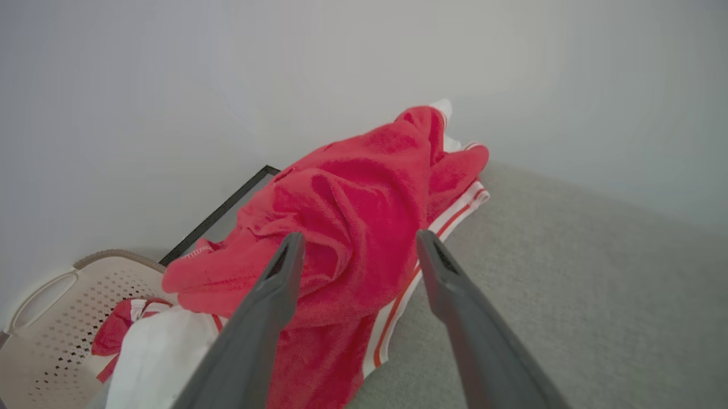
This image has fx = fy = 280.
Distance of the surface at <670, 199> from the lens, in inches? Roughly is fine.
about 12 inches

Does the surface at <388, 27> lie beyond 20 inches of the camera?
nope

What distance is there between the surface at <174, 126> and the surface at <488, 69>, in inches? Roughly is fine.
about 21 inches

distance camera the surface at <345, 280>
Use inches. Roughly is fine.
about 6 inches

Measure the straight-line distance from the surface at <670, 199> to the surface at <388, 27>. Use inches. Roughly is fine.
about 16 inches

